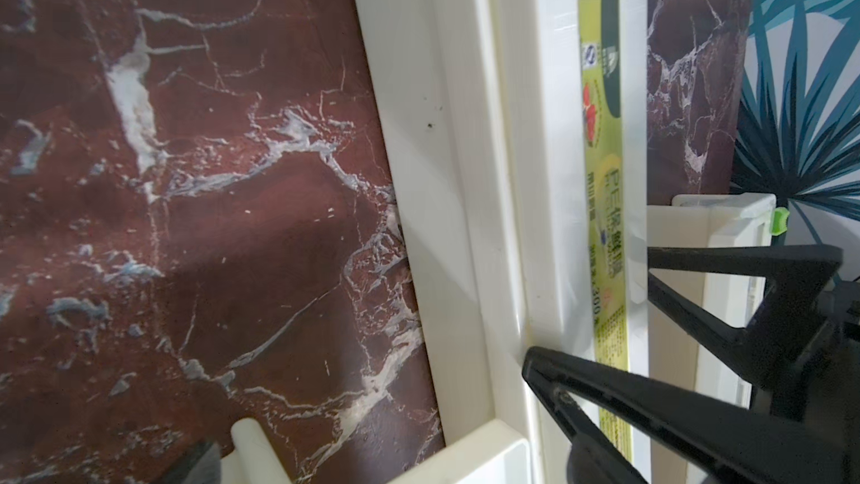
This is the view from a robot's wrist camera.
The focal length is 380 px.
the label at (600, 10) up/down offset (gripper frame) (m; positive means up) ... 0.095
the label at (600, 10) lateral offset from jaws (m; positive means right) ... 0.071
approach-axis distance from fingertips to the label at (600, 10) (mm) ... 84
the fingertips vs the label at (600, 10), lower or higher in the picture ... lower
